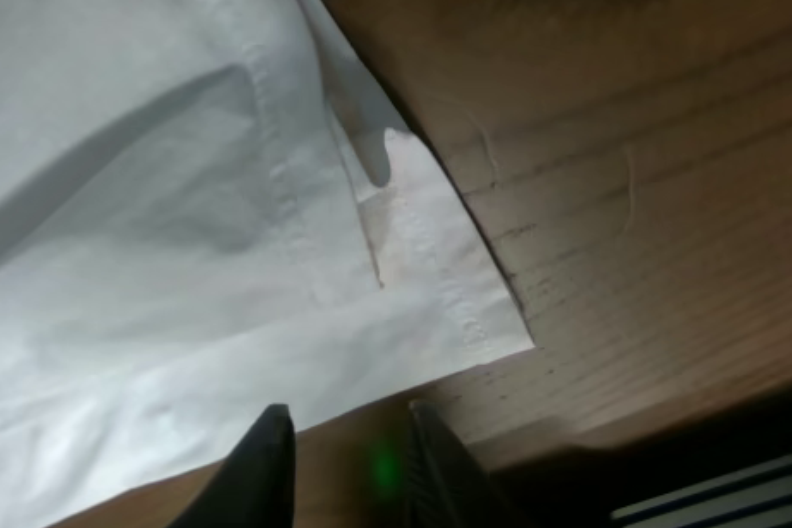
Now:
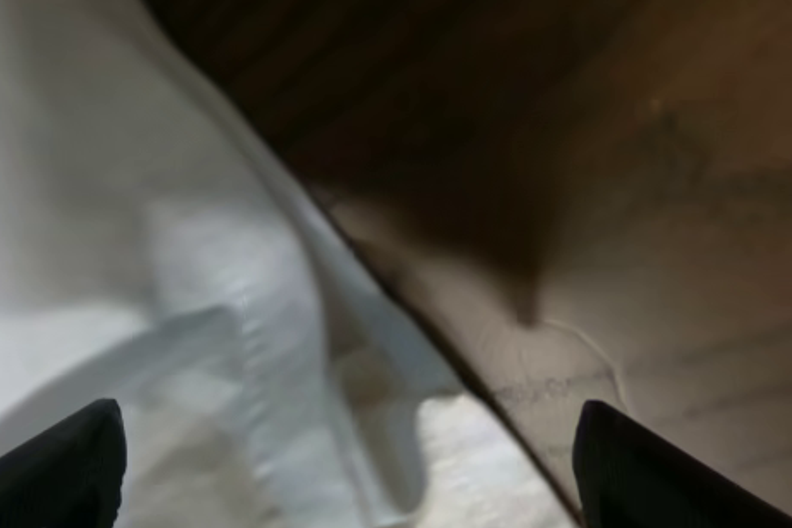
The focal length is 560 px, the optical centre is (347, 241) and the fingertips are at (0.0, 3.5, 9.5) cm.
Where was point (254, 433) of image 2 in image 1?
[269, 147]
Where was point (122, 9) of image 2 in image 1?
out of view
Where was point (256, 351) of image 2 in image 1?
[266, 93]
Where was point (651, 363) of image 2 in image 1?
[509, 131]
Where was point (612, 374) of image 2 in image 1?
[483, 139]
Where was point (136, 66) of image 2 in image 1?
out of view
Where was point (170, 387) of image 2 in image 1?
[199, 125]
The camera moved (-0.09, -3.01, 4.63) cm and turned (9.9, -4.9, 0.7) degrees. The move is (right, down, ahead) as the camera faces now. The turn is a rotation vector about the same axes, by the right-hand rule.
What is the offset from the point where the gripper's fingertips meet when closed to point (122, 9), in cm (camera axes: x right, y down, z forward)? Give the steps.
In image 1: out of view, so can't triangulate
Estimated depth ≈ 9.4 cm
Right of the camera = (x − centre x) × depth / focal length = (122 − 347) × 9.4 / 560 = -3.8 cm
Down from the camera = (y − centre y) × depth / focal length = (9 − 241) × 9.4 / 560 = -3.9 cm
From the fingertips = (right, down, depth) − fingertips = (-3.8, -3.9, 9.4) − (0.0, 3.5, 9.5) = (-3.8, -7.4, -0.1) cm
Would the fingertips close on that exact spot? no
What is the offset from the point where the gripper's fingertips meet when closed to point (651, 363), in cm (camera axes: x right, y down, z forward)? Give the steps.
In image 1: (509, 131)
Lens distortion: small
Corrected for the turn = (509, 131) rotated by (-9.9, 4.9, -0.7) degrees = (558, 225)
Disparity in y = 225 − 363 = -138 px
Pixels from centre = 225 − 241 = -16 px
Depth = (focal length × move down − pixels from centre × move ahead) / disparity = (560 × (-3.01) − (-16) × 4.63) / (-138) = (-1685.6 − (-74.08)) / (-138) = -1611.52 / (-138) = 11.7 cm
Right of the camera = (x − centre x) × depth / focal length = (651 − 347) × 11.7 / 560 = 6.4 cm
Down from the camera = (y − centre y) × depth / focal length = (363 − 241) × 11.7 / 560 = 2.5 cm
From the fingertips = (right, down, depth) − fingertips = (6.4, 2.5, 11.7) − (0.0, 3.5, 9.5) = (6.4, -1.0, 2.2) cm
Would the fingertips close on that exact spot? no
